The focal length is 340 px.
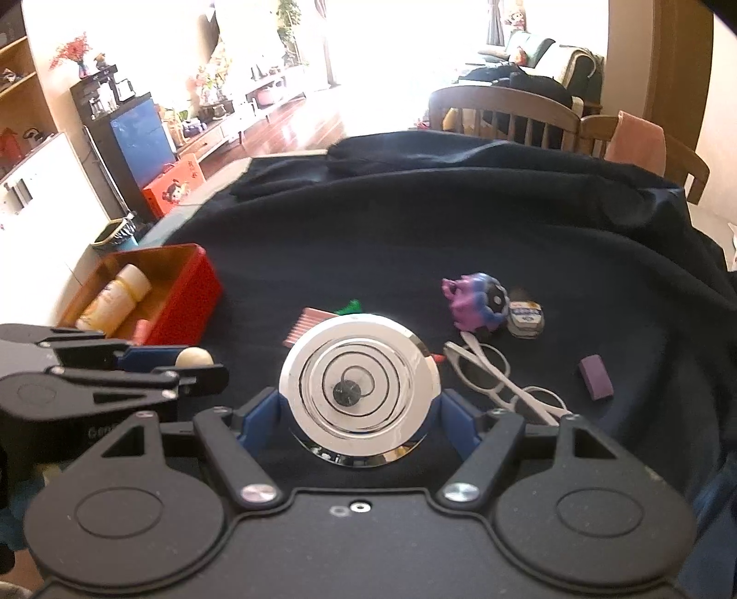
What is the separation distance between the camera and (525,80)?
51.51 inches

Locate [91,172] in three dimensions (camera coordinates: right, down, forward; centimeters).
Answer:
(-176.6, -92.6, 156.6)

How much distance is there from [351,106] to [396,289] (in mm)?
3672

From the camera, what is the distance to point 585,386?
0.242 metres

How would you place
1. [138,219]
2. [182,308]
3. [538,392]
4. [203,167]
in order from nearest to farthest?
[538,392], [182,308], [138,219], [203,167]

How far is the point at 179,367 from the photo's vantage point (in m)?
0.171

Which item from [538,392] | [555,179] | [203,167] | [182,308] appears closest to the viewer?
[538,392]

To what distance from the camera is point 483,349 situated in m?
0.283

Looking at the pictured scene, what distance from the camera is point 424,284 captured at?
341mm

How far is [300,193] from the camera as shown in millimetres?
412

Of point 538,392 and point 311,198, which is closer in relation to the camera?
point 538,392

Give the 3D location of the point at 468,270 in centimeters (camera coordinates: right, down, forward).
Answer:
(10.9, -4.5, 34.4)

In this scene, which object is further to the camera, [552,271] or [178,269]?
[178,269]

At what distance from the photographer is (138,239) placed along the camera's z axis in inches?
73.87

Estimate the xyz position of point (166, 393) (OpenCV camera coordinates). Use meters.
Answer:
(-0.087, 0.035, 0.131)

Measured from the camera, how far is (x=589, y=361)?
0.244 metres

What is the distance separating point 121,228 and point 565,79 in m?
2.660

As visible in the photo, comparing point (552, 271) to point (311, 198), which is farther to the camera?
point (311, 198)

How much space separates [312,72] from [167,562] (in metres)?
4.918

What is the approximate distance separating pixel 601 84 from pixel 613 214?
1.782 m

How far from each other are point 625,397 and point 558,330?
91mm

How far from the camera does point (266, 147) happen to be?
109.25 inches

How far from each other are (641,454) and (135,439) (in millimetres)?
315
